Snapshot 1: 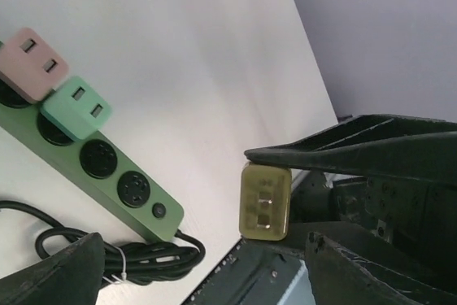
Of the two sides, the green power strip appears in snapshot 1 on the left.
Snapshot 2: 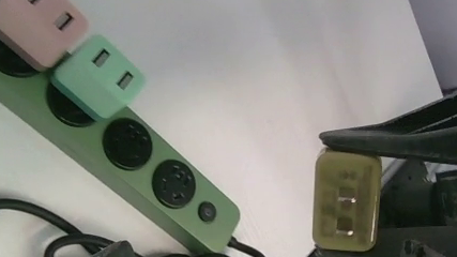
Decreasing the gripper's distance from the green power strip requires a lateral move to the left.
